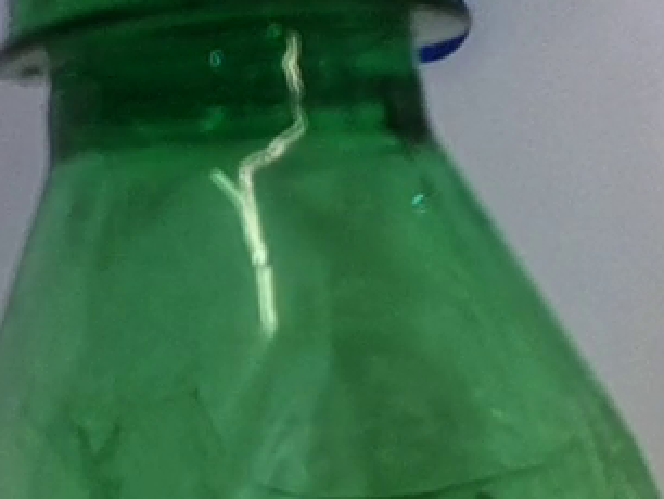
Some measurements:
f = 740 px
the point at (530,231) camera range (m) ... 0.208
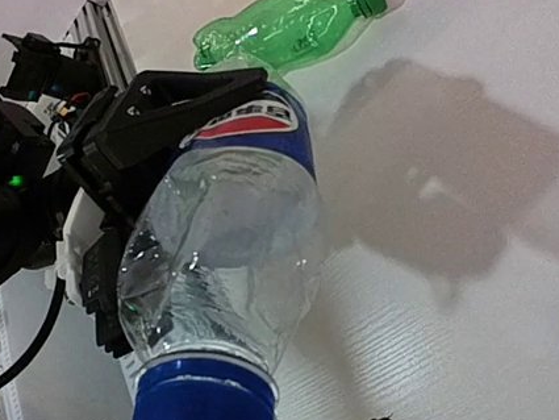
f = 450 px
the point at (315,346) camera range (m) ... 0.308
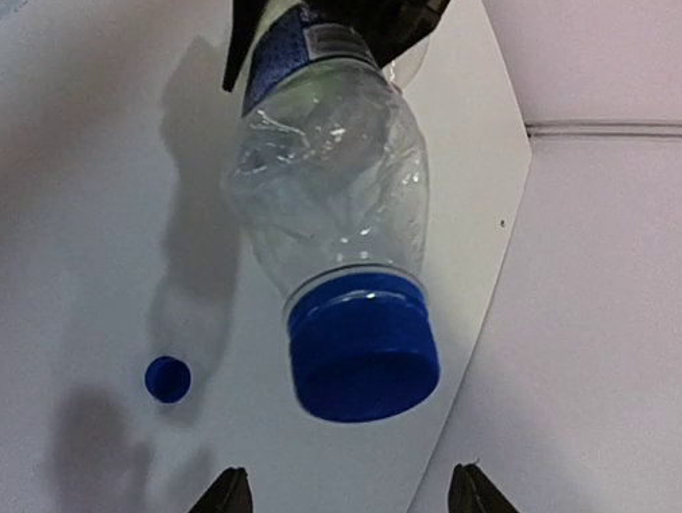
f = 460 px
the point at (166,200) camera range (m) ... 0.283
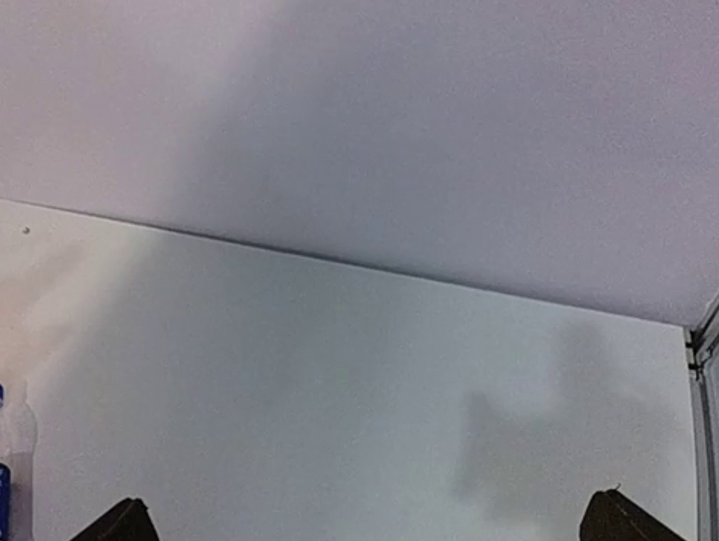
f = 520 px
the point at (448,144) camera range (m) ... 0.444
